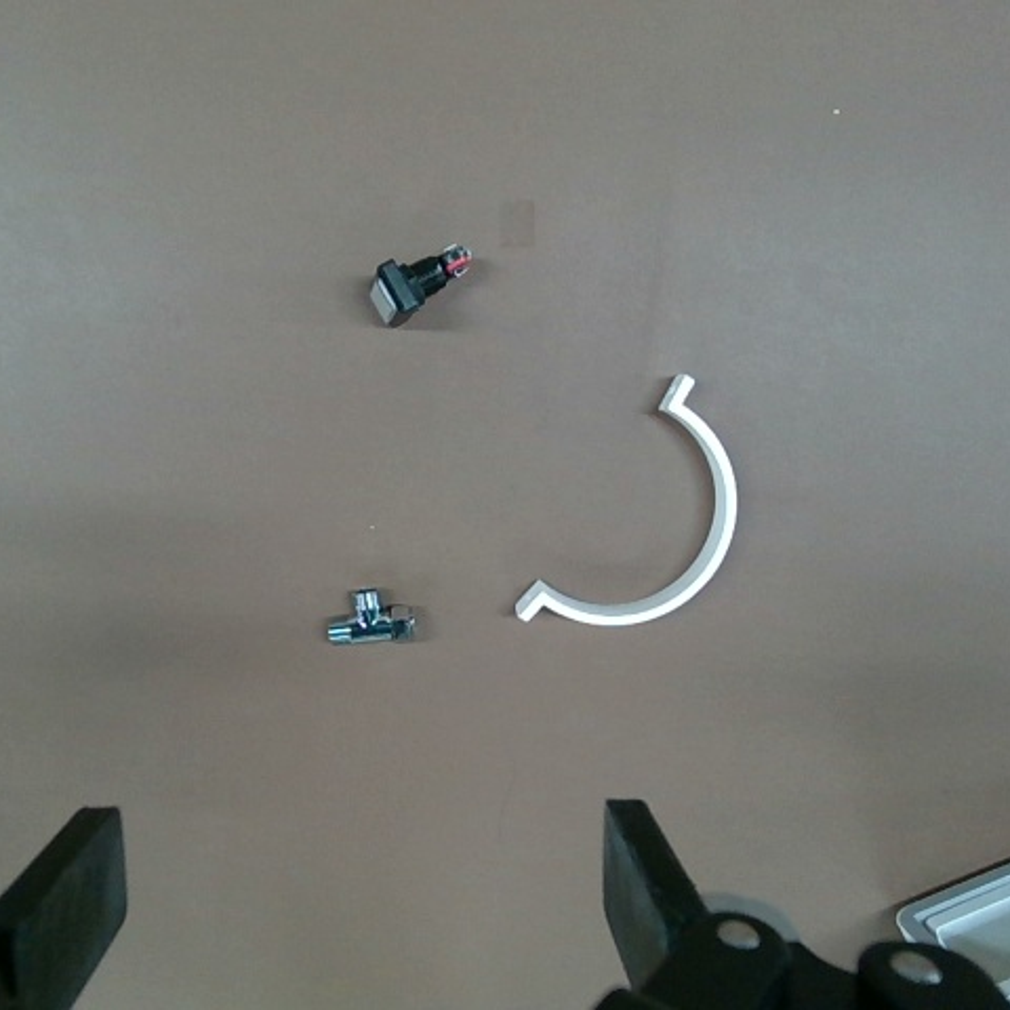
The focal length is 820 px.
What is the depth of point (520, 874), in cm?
59.8
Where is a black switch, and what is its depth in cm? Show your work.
Location: (413, 283)
Opposite edges: (375, 307), (448, 247)
Apparent span = √((448 − 375)² + (307 − 247)²) = 94 px
Physical span ≈ 5.9 cm
Distance = focal length × physical span ÷ apparent span = 820 × 5.9 ÷ 94 = 51.5 cm
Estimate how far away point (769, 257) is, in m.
0.53
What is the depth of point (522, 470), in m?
0.56
